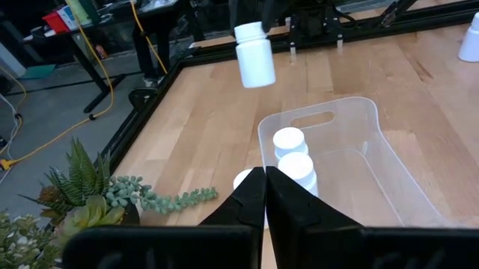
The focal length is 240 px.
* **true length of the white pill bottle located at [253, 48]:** 7.1 centimetres
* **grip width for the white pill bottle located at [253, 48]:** 4.0 centimetres
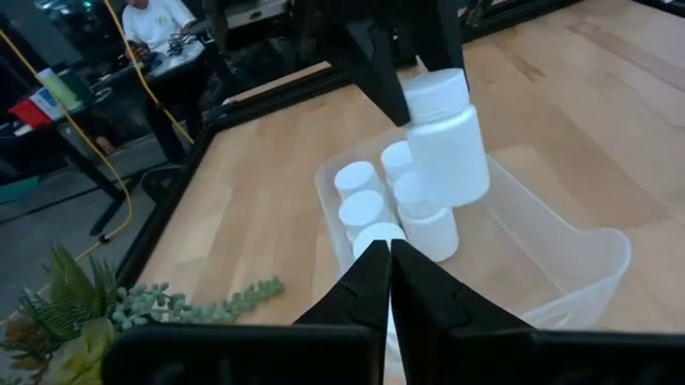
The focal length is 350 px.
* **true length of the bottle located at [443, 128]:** 7.5 centimetres
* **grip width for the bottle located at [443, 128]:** 3.8 centimetres
